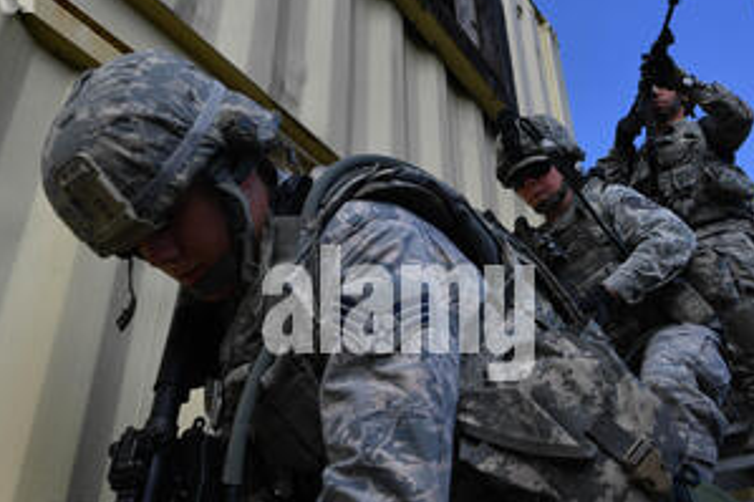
The combat helmet at (150, 150) vs the backpack at (505, 430), which is nearer the lens?
A) the backpack
B) the combat helmet
A)
